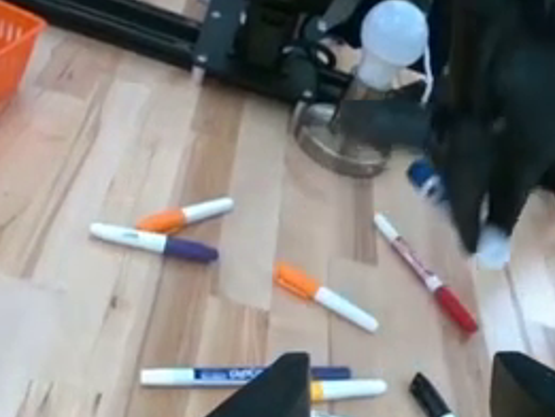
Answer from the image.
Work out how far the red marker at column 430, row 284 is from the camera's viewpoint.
Looks like 21.7 inches.
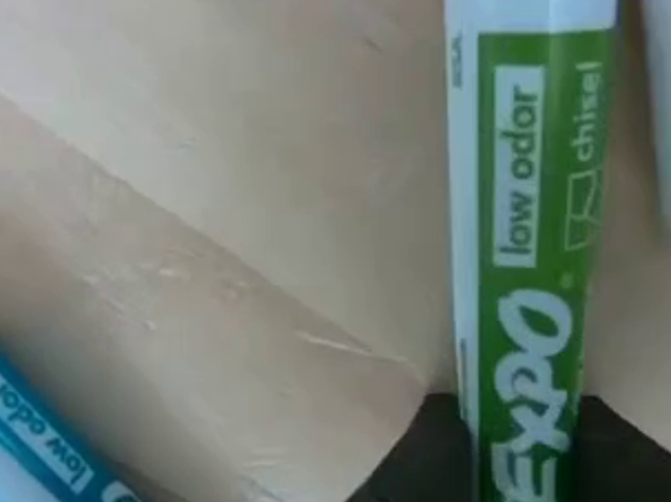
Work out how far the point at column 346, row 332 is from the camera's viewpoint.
Looks like 4.0 inches.
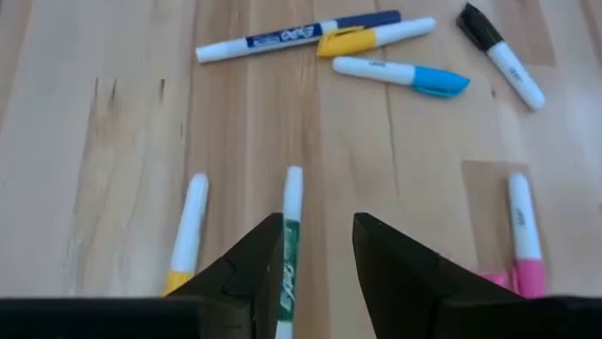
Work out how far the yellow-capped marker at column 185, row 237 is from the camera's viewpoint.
Looks like 6.5 inches.
